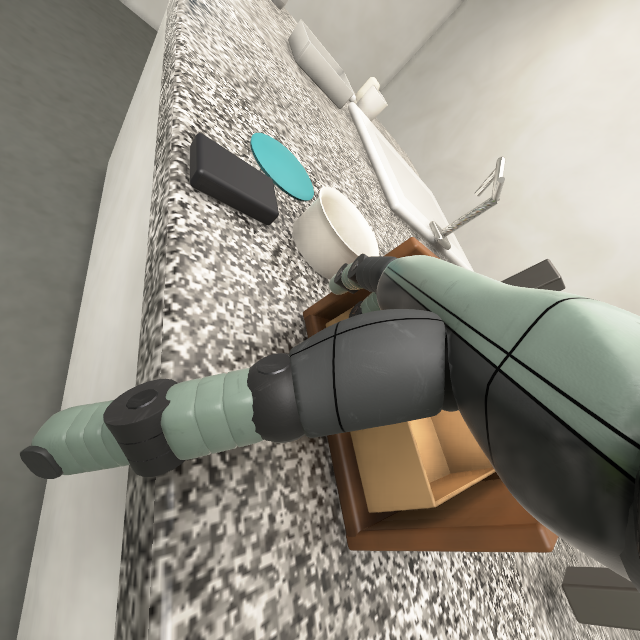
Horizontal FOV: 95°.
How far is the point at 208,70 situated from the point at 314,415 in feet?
1.628

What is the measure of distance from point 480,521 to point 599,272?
1814mm

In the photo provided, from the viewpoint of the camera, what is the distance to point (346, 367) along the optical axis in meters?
0.084

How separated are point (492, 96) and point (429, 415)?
2.679 meters

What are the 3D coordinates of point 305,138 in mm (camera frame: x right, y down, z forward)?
(-27, -335, 542)

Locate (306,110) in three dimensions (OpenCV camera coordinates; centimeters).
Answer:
(-2.9, -44.7, 62.6)

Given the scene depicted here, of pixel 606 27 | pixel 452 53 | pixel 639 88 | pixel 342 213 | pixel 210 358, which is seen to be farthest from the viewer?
pixel 452 53

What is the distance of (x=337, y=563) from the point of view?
20.1 cm

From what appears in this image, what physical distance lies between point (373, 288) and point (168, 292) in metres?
0.143

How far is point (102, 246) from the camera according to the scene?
2.808ft

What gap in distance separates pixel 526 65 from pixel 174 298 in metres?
2.695

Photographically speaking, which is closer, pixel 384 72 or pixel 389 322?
pixel 389 322

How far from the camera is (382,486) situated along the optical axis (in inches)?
8.45

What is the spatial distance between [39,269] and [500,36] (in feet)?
9.819

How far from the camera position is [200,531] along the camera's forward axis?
15.4cm

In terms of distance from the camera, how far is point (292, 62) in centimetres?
72.4

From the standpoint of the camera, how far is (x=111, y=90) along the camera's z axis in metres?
1.531

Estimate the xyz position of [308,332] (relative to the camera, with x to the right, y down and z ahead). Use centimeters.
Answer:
(-1.1, 1.2, 28.5)

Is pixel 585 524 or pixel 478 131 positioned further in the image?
pixel 478 131

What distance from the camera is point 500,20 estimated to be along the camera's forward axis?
80.40 inches

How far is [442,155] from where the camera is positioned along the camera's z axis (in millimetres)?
2153

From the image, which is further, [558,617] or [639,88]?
[639,88]

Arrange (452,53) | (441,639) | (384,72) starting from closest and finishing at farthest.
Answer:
1. (441,639)
2. (452,53)
3. (384,72)
